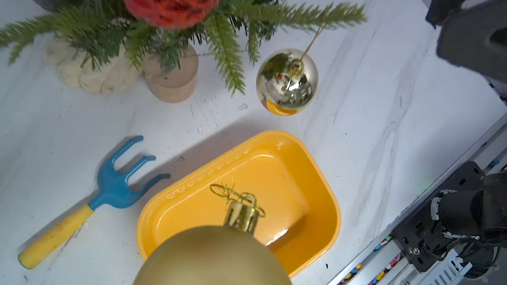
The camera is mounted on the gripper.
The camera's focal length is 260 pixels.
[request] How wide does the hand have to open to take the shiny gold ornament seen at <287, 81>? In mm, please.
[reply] 58 millimeters
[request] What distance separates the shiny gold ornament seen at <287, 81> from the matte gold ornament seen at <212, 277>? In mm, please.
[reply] 209 millimeters
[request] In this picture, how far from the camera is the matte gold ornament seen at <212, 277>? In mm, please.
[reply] 68 millimeters
